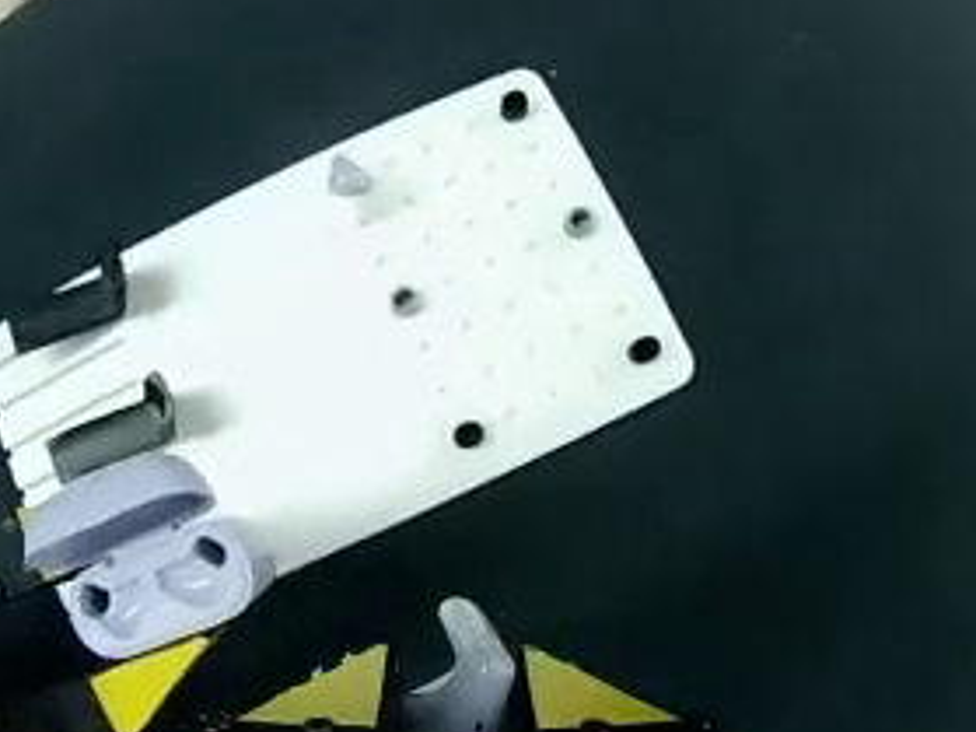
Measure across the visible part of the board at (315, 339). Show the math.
Physical size ≈ 15.8 cm
Endpoints: (245, 191), (402, 520)
Apparent size = √((402 − 245)² + (520 − 191)²) = 365 px
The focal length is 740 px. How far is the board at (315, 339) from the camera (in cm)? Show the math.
Distance = focal length × physical size ÷ apparent size = 740 × 15.8 ÷ 365 = 32.0 cm
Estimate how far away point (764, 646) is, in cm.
29.6
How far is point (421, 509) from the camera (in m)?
0.296
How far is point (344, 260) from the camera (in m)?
0.308
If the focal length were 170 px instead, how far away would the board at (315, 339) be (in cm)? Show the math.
Distance = focal length × physical size ÷ apparent size = 170 × 15.8 ÷ 365 = 7.4 cm
